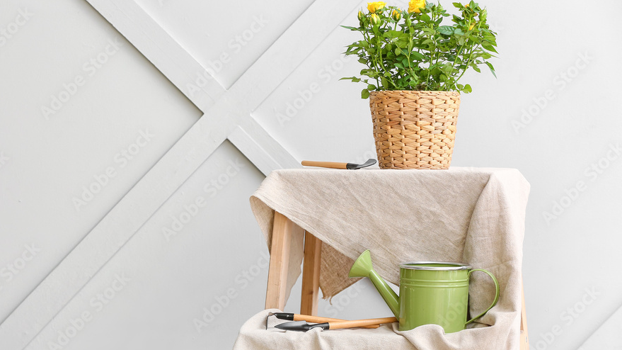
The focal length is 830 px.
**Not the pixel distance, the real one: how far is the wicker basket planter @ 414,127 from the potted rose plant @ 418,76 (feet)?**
0.4

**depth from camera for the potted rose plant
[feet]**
5.3

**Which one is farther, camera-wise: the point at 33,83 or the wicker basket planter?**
point at 33,83

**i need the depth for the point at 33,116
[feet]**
7.4

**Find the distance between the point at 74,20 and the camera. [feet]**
7.4

